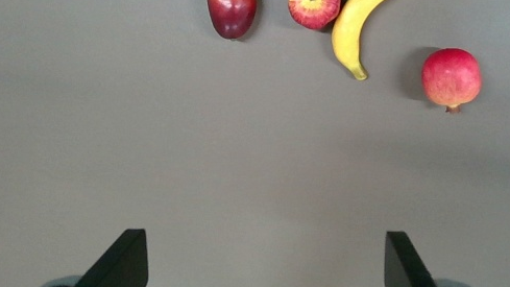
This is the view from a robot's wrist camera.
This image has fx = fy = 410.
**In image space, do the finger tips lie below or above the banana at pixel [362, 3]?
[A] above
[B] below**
B

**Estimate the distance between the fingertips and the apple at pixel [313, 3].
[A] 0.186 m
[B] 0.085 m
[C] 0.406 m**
C

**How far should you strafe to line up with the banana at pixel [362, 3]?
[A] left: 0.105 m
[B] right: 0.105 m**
B

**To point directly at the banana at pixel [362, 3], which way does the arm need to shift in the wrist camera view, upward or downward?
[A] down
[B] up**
B

